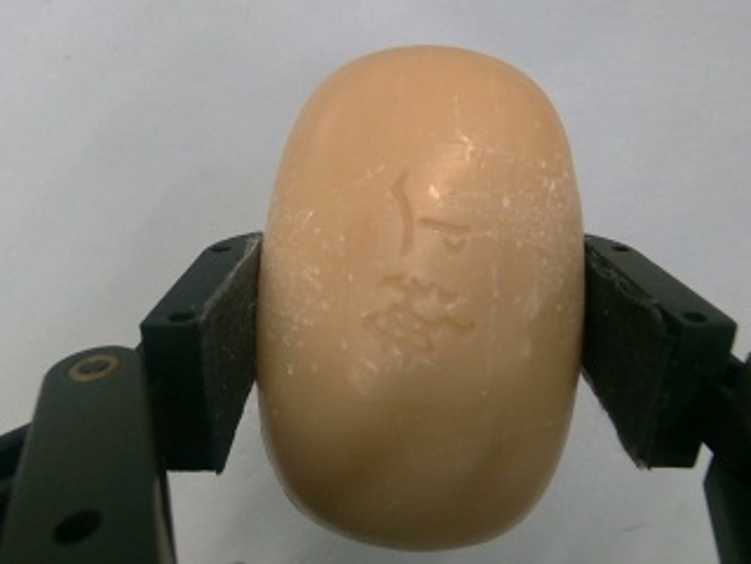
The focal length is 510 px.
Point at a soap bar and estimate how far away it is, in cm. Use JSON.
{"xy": [421, 276], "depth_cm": 7.8}
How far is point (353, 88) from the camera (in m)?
0.09
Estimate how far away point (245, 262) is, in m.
0.09
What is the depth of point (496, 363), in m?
0.08
